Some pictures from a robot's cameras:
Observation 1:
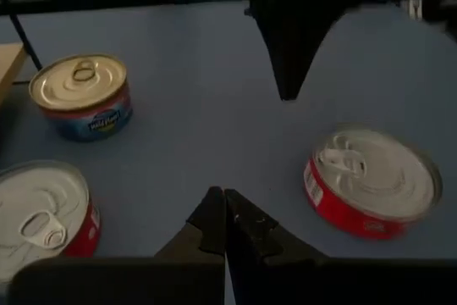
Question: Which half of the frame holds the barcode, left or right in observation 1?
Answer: right

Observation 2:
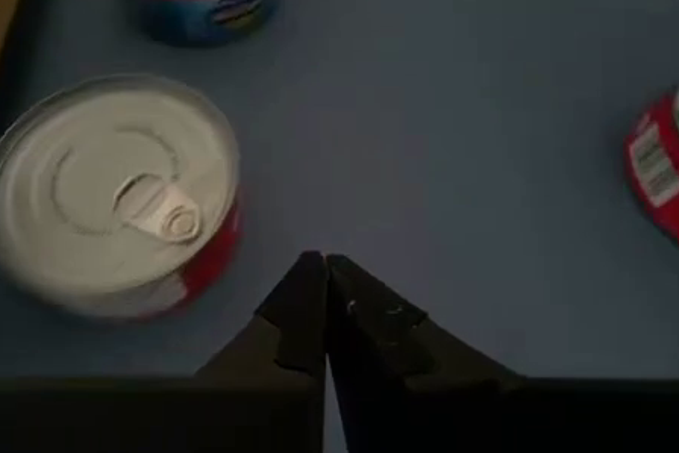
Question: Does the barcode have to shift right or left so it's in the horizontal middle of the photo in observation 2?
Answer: left

